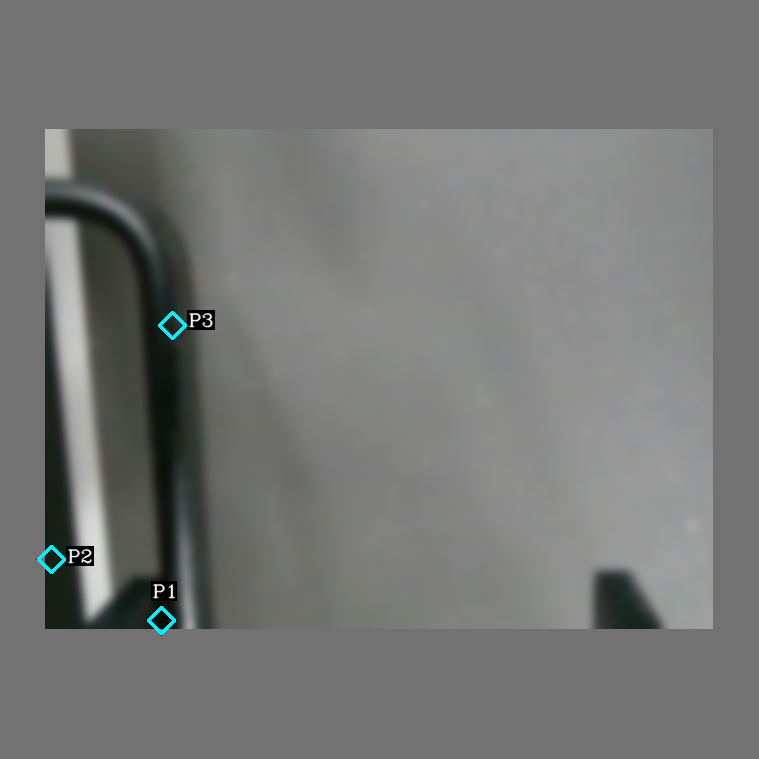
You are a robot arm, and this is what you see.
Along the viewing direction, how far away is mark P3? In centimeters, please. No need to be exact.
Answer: 13 centimeters
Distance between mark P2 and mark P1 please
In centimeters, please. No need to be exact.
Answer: 3 centimeters
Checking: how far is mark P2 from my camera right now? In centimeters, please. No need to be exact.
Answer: 16 centimeters
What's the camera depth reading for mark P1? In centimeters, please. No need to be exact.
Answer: 15 centimeters
